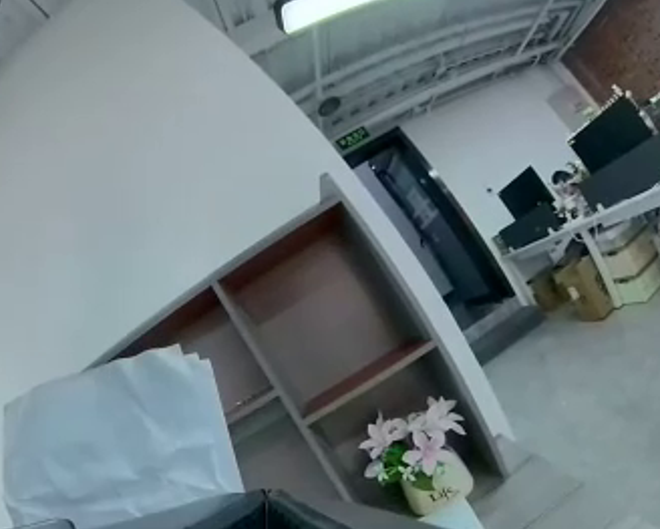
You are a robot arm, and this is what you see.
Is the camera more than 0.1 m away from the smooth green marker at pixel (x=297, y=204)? I can't spot any smooth green marker.
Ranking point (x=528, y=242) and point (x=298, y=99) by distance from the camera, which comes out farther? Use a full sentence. For point (x=528, y=242) versus point (x=298, y=99), the deeper object is point (x=528, y=242).
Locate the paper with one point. (x=121, y=431)
